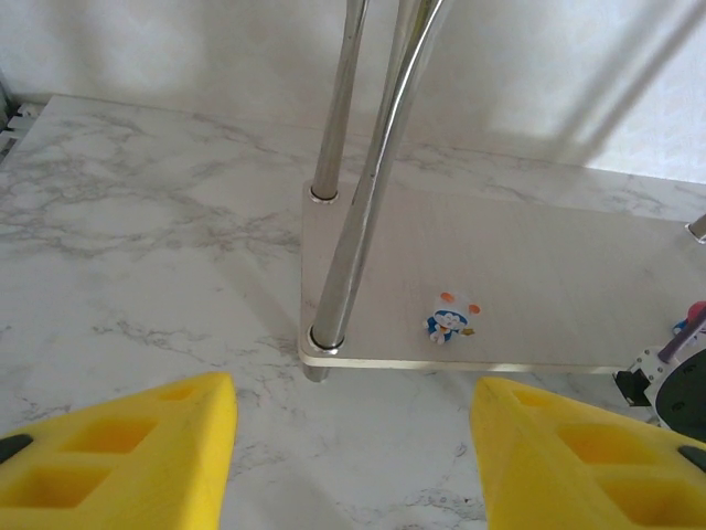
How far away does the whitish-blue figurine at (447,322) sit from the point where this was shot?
33.7 centimeters
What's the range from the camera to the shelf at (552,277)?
42.8 centimeters
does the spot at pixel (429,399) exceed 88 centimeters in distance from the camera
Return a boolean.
False
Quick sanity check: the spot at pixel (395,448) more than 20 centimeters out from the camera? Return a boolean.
True
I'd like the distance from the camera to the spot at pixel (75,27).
48.4 centimeters
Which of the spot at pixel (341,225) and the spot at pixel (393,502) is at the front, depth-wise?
The spot at pixel (393,502)
